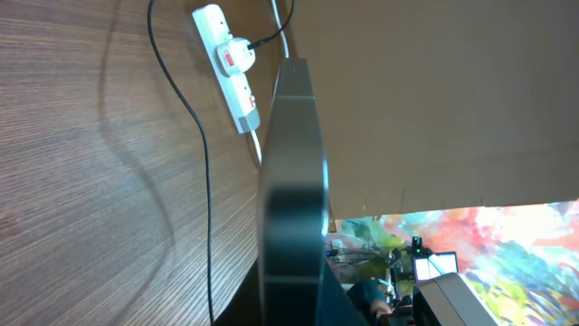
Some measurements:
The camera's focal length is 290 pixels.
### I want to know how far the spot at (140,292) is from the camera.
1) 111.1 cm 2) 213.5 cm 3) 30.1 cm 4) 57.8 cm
3)

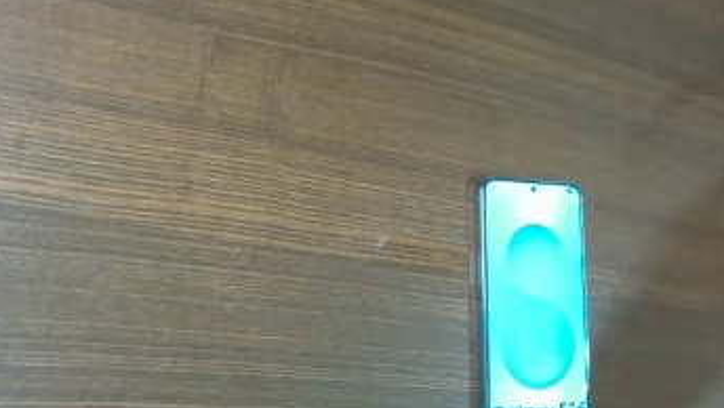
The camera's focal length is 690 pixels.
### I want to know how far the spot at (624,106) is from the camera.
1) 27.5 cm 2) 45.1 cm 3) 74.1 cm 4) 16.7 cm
2)

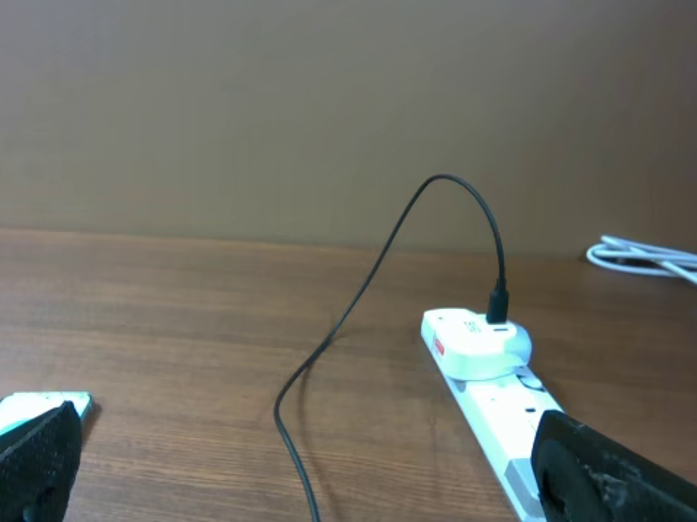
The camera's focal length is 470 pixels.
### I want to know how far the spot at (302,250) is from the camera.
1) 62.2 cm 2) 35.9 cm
1)

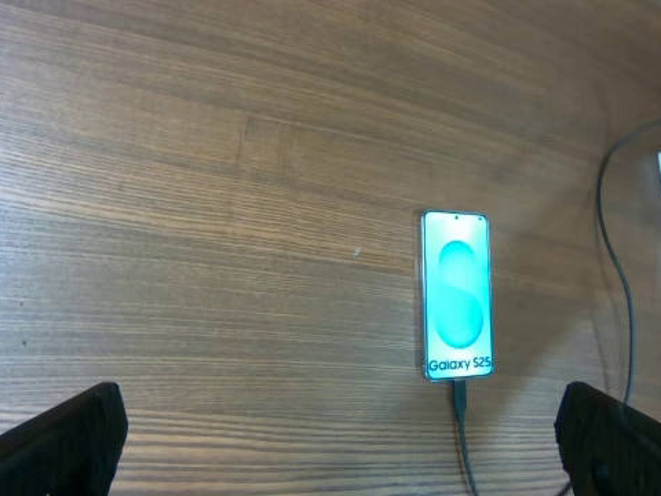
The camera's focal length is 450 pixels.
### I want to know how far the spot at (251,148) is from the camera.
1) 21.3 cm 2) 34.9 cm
2)

